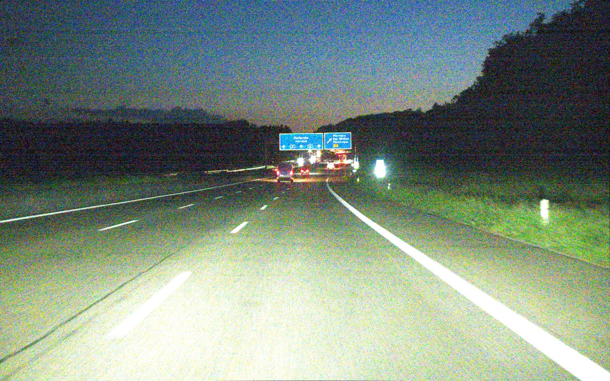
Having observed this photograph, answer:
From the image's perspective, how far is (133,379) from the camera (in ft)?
27.2

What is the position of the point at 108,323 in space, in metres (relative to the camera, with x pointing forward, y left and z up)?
(11.24, 2.01, -1.41)

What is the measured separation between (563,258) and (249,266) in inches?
259

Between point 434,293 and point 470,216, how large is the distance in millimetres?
24189

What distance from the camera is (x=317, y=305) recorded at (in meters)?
13.2

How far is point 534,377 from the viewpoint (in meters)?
8.61

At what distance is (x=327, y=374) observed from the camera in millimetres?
8552

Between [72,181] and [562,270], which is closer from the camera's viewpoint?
[562,270]

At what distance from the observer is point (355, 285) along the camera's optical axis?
15496 mm

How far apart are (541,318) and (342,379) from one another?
14.8 feet

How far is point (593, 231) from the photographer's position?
23.9 metres

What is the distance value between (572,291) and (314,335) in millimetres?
5736

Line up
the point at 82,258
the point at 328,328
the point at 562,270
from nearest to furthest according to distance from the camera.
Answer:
the point at 328,328 < the point at 562,270 < the point at 82,258

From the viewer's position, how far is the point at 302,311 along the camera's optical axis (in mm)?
12388

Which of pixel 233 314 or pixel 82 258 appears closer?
pixel 233 314

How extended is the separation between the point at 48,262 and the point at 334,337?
31.7 ft

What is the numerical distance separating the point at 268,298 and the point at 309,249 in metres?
9.24

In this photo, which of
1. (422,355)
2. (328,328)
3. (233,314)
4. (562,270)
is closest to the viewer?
(422,355)

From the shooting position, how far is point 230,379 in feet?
27.3

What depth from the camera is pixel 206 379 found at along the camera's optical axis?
8.32 meters

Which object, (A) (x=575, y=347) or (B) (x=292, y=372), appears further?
(A) (x=575, y=347)

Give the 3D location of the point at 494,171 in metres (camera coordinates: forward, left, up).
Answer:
(65.09, -11.42, 0.92)

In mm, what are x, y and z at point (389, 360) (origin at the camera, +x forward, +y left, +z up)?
(9148, -725, -1456)
